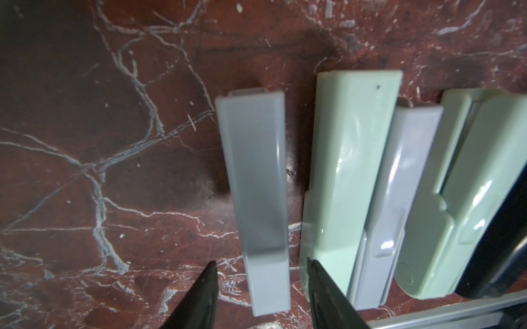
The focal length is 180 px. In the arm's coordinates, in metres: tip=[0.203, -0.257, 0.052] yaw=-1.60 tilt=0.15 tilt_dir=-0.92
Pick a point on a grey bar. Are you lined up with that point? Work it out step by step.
Grey bar: pixel (256, 184)
Going straight down, the gripper lands at: (261, 253)
Gap right in the picture ≈ -0.002 m
Gap up in the picture ≈ 0.041 m
Picture right, in the arm's axes = (cos(yaw), sin(yaw)) = (cos(-1.60), sin(-1.60)) = (-0.029, -1.000)
Picture up, in the arm's axes = (-sin(yaw), cos(yaw)) = (1.000, -0.029)
Move = gap right · picture right + gap up · picture up = -0.002 · (-0.029, -1.000) + 0.041 · (1.000, -0.029) = (0.041, 0.001) m
Target = tip + move = (0.203, -0.257) + (0.041, 0.001) = (0.244, -0.256) m
Distance to move = √(0.041² + 0.001²) = 0.041 m
Lined up (within 0.02 m)? 0.041 ≥ 0.02, so no
